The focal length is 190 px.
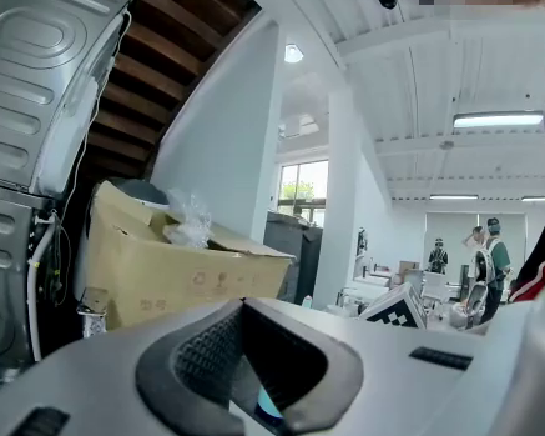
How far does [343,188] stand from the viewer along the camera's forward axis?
154.6 cm

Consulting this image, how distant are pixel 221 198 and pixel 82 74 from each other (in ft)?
2.827

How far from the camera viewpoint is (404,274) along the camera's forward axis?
553.5 centimetres

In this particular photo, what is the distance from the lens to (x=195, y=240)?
49.0cm

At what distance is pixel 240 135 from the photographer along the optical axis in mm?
1055

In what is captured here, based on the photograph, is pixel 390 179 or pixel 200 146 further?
pixel 390 179

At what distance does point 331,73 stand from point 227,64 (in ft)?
3.127

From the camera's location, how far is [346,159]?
61.59 inches

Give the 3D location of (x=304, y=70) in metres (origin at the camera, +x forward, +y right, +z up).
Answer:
(1.967, 0.463, 1.785)

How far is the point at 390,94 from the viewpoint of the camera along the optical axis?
6.281ft

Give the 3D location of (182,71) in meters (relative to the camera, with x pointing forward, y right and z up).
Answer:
(1.211, -0.709, 1.242)

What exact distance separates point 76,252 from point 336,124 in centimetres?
225.3

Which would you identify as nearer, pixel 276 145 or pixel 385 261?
pixel 276 145

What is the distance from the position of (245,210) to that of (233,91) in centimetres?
95.0

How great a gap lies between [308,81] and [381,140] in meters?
1.709

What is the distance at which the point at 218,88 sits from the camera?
1.369 m

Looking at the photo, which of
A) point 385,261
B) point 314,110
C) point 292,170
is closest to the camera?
point 314,110

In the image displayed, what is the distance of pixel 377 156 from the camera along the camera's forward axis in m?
3.140

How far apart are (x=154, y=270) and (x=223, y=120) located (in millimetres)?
1197

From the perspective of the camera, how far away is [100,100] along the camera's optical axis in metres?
1.041

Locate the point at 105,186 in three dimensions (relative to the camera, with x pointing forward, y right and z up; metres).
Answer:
(0.547, -0.639, 0.118)

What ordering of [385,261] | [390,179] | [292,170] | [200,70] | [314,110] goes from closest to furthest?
[200,70] < [314,110] < [292,170] < [390,179] < [385,261]

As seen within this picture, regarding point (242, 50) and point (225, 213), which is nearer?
point (225, 213)
